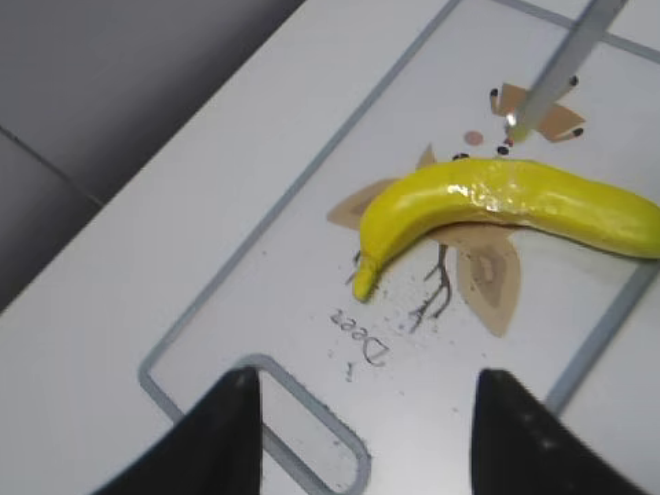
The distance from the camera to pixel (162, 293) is 0.485 metres.
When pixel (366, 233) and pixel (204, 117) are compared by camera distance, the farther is pixel (204, 117).
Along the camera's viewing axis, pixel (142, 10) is 0.524 metres out.
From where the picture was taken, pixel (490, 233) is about 0.416 metres away.
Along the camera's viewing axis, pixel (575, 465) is 0.086 metres out.
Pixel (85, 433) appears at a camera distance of 0.449 metres.
